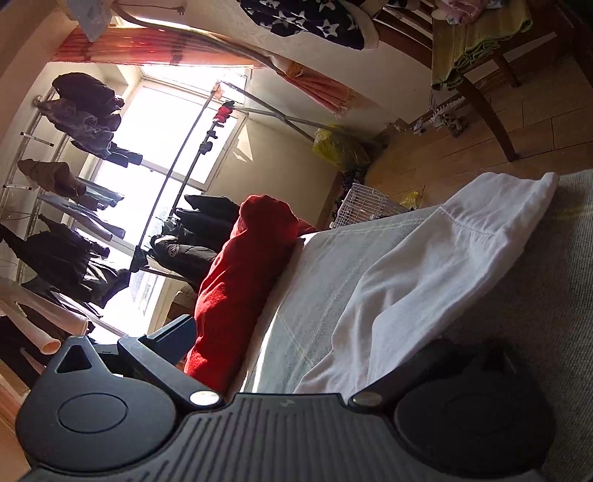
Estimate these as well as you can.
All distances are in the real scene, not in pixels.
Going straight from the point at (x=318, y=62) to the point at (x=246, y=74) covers 0.7 m.
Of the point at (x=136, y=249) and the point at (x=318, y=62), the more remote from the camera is the point at (x=136, y=249).
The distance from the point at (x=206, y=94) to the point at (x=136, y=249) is 1.6 m.
